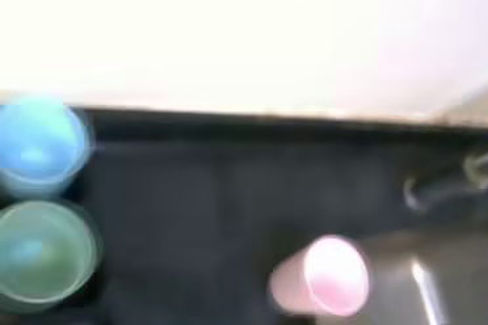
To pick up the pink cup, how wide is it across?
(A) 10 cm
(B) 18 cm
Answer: A
